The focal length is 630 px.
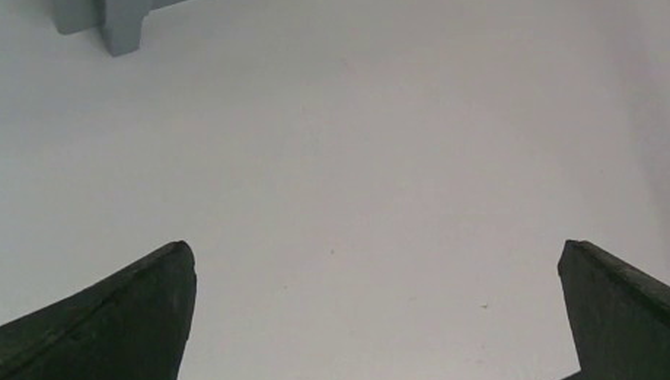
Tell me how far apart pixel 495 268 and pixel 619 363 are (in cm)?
34.1

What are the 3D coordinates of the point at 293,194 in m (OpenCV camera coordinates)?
(-0.026, 0.003, 0.403)

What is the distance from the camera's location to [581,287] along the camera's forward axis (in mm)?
131

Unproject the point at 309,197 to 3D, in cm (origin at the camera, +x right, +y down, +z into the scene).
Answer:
(-1.5, 0.5, 40.6)

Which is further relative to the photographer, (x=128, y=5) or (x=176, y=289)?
(x=128, y=5)

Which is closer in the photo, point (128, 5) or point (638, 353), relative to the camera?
point (638, 353)

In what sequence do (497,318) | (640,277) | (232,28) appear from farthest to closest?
(497,318) → (232,28) → (640,277)

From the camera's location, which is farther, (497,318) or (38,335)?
(497,318)

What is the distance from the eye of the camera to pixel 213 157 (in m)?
0.390

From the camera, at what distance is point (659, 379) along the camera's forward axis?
0.309ft

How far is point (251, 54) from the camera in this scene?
0.409 meters

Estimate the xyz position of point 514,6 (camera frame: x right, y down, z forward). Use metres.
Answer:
(0.144, -0.147, 0.488)

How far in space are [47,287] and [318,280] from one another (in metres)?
0.153

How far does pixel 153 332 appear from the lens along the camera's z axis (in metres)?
0.125

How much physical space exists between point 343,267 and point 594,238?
213 millimetres

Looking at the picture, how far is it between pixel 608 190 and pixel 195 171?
0.324 m

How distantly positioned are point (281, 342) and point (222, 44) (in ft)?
0.625

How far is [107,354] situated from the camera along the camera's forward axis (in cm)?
10.5

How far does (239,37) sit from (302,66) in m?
0.044

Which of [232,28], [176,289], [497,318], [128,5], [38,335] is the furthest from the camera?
[497,318]

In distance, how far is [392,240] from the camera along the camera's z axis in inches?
16.57

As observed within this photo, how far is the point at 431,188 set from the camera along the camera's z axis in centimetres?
43.8

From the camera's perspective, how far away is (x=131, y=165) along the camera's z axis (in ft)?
1.225
